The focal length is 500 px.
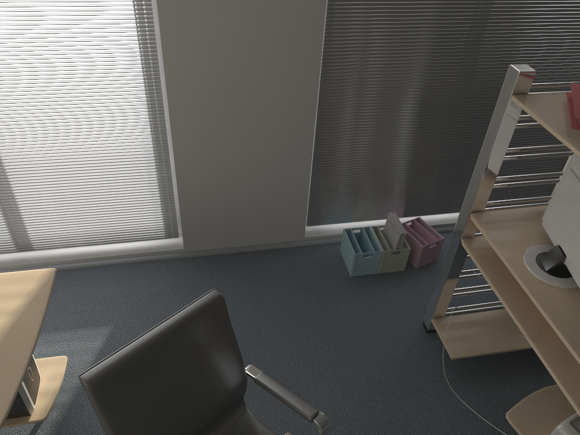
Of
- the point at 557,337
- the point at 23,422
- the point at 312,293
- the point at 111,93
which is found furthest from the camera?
the point at 312,293

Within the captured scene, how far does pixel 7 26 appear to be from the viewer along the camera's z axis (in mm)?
2296

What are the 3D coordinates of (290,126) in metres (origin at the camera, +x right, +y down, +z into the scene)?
(0.00, -0.51, 2.82)

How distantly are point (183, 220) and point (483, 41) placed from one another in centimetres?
203

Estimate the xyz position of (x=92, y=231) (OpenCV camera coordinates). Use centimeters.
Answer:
(-122, 9, 310)

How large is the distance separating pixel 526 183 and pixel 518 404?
0.99m

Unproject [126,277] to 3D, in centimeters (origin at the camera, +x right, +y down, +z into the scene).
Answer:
(-101, 37, 309)

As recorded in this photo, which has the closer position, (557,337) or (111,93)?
(557,337)

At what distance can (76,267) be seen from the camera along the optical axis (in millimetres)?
3122

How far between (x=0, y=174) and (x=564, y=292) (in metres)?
2.80

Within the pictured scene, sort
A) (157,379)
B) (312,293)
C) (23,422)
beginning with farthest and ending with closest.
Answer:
(312,293) → (23,422) → (157,379)

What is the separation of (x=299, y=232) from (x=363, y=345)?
897mm

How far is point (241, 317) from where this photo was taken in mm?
2897

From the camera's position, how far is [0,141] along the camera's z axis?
8.58ft

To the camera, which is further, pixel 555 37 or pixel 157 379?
pixel 555 37

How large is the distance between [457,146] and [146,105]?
1.94 metres

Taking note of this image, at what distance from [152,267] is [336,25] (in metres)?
1.81

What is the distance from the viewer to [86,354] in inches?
104

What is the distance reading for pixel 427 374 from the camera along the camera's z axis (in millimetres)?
2662

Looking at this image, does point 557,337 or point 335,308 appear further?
point 335,308

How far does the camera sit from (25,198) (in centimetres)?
286

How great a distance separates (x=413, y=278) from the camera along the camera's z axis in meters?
3.21

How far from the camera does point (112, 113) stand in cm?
263
